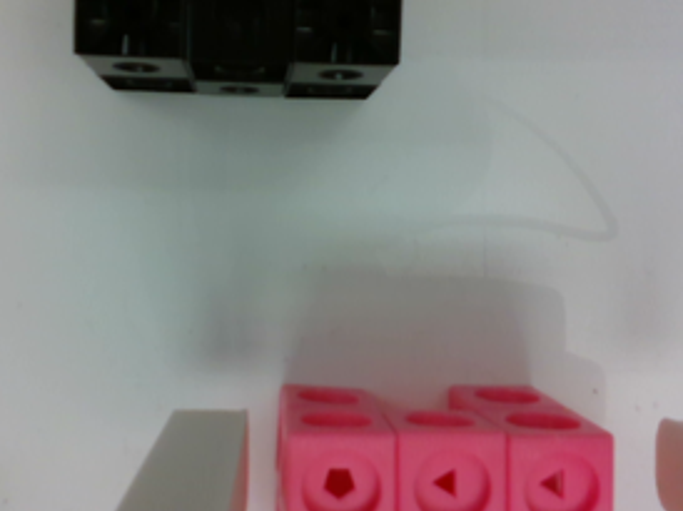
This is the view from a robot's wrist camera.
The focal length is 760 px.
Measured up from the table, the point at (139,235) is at 0.0cm.
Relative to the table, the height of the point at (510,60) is 0.0cm.
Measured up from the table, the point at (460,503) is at 3.6cm.
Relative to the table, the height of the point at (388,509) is 3.9cm.
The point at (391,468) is 3.9cm above the table.
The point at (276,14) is 3.5cm above the table.
